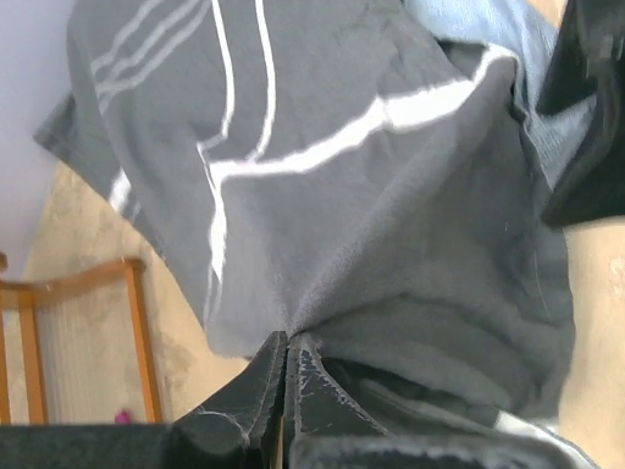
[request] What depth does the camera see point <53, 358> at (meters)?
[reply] 0.574 meters
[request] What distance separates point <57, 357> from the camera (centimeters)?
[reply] 57.2 centimeters
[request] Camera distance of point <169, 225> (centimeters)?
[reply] 38.0 centimeters
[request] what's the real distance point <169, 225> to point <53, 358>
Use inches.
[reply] 12.7 inches
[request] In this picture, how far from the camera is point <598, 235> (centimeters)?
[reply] 38.2 centimeters
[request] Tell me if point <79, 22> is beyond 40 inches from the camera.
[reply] No
